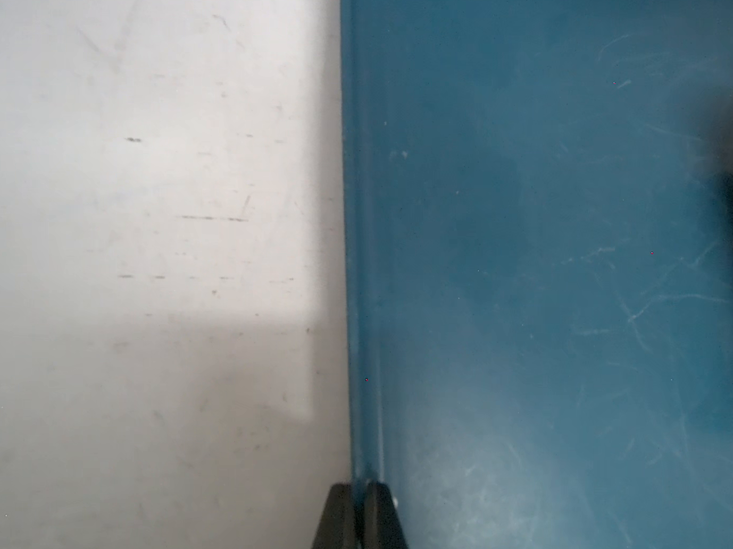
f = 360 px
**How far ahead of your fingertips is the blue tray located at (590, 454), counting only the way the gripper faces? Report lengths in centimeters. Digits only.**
1.0

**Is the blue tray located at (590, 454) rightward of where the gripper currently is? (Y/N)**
Y

